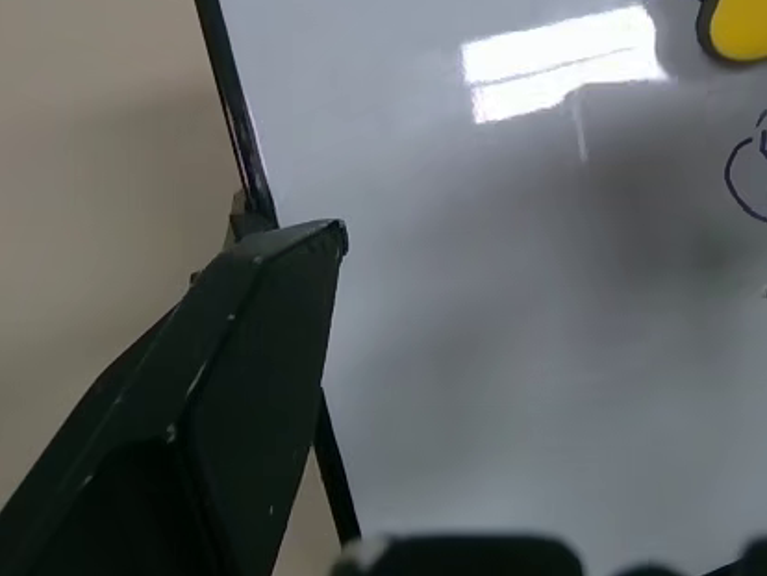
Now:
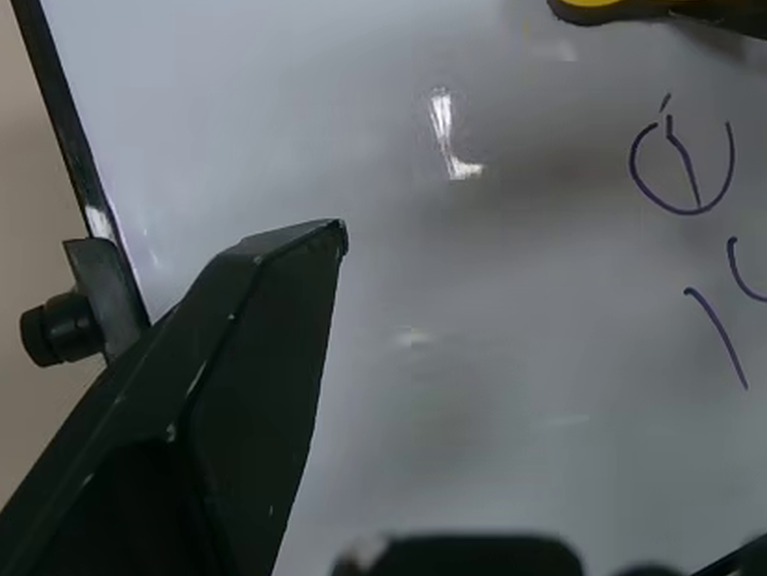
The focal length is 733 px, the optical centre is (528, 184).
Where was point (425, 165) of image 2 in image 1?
[541, 164]
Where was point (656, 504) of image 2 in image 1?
[726, 489]
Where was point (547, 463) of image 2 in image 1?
[632, 444]
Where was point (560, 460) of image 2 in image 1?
[643, 441]
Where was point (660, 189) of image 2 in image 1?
[751, 199]
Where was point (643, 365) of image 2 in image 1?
[723, 361]
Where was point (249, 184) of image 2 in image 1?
[387, 172]
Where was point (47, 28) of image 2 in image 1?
[223, 22]
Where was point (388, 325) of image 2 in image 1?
[501, 308]
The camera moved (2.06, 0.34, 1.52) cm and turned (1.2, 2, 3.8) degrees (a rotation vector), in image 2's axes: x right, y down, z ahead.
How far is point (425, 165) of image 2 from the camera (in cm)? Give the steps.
Match in image 1: (541, 164)
Lens distortion: small
With the camera's turn undone = (541, 164) rotated by (-1.2, -2, -3.8) degrees = (515, 179)
Disparity in x = 515 - 425 = 90 px
Pixels from centre = 515 - 528 = -13 px
Depth = (focal length * move right - pixels from centre * move ahead) / disparity = (733 * 2.06 - (-13) * 1.52) / 90 = (1509.98 - (-19.76)) / 90 = 1529.74 / 90 = 17.0 cm
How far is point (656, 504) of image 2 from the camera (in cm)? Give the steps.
Match in image 1: (726, 489)
Lens distortion: small
With the camera's turn undone = (726, 489) rotated by (-1.2, -2, -3.8) degrees = (721, 491)
Disparity in x = 721 - 656 = 65 px
Pixels from centre = 721 - 528 = 193 px
Depth = (focal length * move right - pixels from centre * move ahead) / disparity = (733 * 2.06 - 193 * 1.52) / 65 = (1509.98 - 293.36) / 65 = 1216.62 / 65 = 18.7 cm
